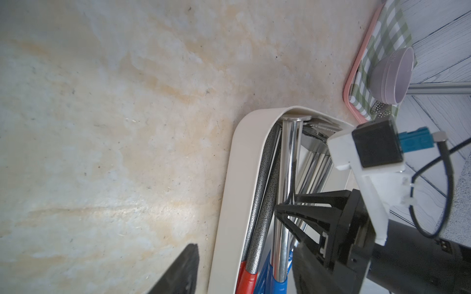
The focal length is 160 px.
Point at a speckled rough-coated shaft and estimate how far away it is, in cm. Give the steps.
Location: (267, 208)
Edges: (249, 272), (280, 159)
Size in pixels = sqrt((280 - 249)^2 + (272 - 159)^2) = 117 px
Physical size ≈ 14.9 cm
Depth = focal length * physical size / size in pixels = 160 * 14.9 / 117 = 20.4 cm
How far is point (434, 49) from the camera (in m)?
0.49
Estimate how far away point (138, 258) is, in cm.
21.5
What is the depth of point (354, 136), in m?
0.12
